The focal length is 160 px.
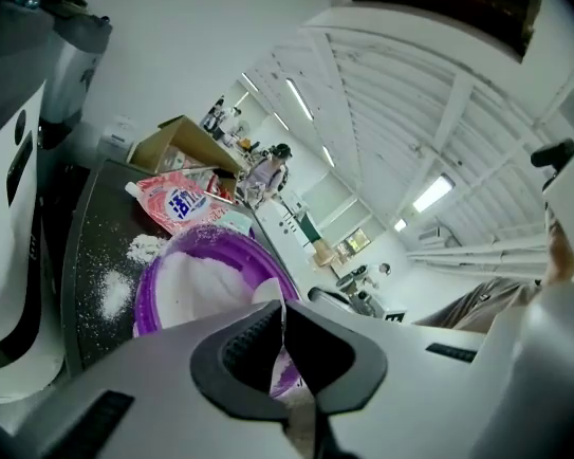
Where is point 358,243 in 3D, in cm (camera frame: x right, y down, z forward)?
(234.6, 47.7, 498.1)

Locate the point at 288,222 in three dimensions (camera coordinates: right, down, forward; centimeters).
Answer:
(2.2, -14.2, 330.4)

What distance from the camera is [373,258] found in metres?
4.675

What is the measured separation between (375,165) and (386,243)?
2601mm

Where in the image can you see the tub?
[180,293]

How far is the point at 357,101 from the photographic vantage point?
1.964 meters

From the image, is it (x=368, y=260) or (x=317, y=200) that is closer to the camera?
(x=368, y=260)

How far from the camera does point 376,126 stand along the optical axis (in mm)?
2117

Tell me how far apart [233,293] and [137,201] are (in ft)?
0.914

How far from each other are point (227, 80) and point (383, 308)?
4.979 feet

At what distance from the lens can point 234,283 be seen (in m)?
0.201

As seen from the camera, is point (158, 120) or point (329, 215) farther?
point (329, 215)

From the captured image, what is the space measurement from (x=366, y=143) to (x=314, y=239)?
3.106 metres

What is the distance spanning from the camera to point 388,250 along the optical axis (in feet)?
14.882

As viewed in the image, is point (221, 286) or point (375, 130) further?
point (375, 130)

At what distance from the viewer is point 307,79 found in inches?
92.72

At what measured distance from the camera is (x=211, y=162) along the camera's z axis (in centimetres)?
90.4

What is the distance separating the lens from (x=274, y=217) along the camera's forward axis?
131.78 inches
